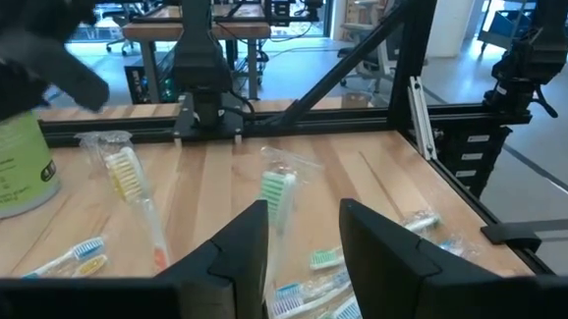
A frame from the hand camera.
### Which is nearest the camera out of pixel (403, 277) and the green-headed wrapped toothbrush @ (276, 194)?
pixel (403, 277)

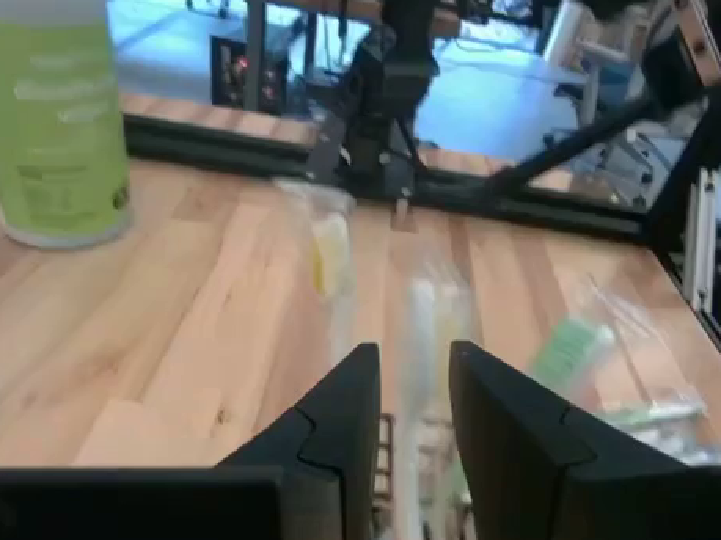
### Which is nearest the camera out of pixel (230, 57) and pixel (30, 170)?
pixel (30, 170)

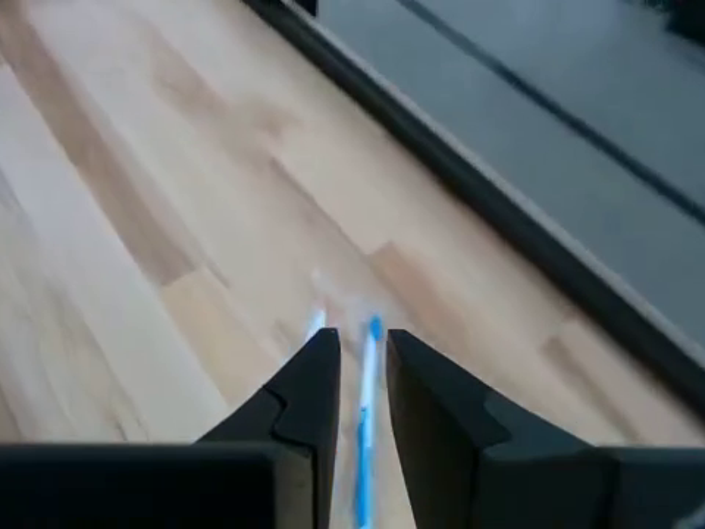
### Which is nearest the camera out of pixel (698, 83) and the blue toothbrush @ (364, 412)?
blue toothbrush @ (364, 412)

